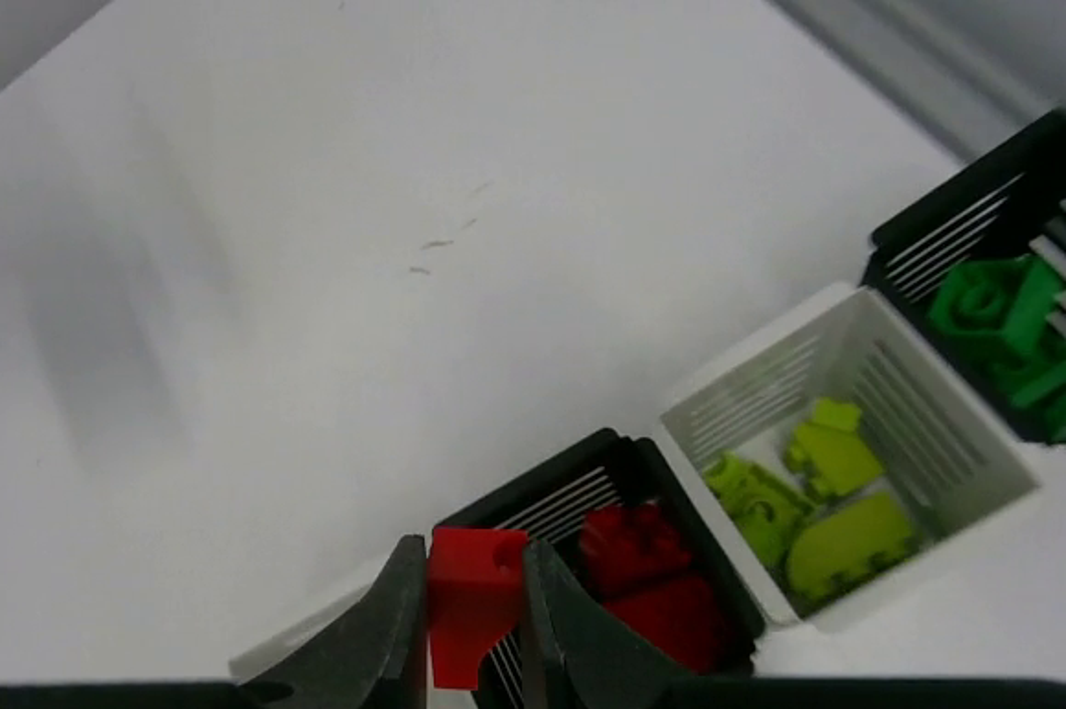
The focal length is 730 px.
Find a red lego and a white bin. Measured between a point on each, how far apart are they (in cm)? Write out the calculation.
Red lego: at (631, 546), depth: about 27.4 cm
White bin: at (958, 469), depth: about 23.0 cm
Difference in the image plane: about 10.2 cm
Depth difference = 27.4 - 23.0 = 4.4 cm
Distance = sqrt(difference in the image plane^2 + depth difference^2) = sqrt(10.2^2 + 4.4^2) = 11.1 cm
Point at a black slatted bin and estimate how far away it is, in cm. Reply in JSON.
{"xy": [611, 469], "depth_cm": 24.7}
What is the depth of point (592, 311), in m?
0.357
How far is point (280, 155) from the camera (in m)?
0.442
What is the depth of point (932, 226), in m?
0.229
